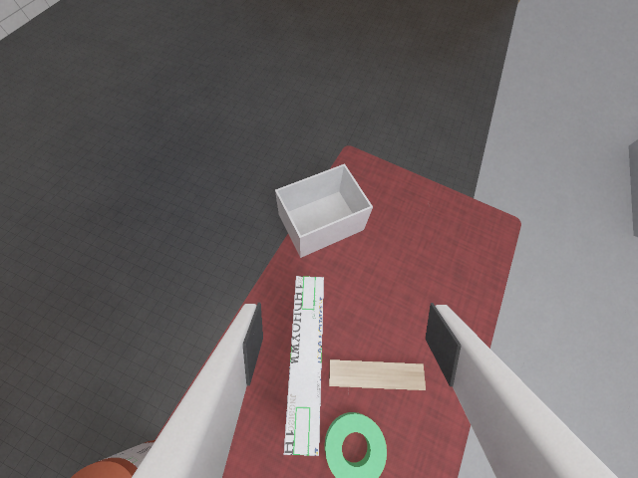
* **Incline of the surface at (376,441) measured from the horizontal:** 0 deg
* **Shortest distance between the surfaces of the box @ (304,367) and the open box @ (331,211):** 58 millimeters
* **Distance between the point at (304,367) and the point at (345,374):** 95 millimeters
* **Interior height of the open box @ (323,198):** 66 millimeters
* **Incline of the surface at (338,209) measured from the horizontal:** 0 deg
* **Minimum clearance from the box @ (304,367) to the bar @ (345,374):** 15 millimeters
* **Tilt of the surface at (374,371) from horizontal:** 0 deg
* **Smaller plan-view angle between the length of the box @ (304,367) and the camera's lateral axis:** 88 deg
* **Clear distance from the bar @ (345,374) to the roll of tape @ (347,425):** 27 millimeters
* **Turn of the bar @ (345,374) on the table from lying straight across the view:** 2 deg
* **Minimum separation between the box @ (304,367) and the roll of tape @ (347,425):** 11 millimeters
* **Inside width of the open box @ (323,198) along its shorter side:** 76 millimeters
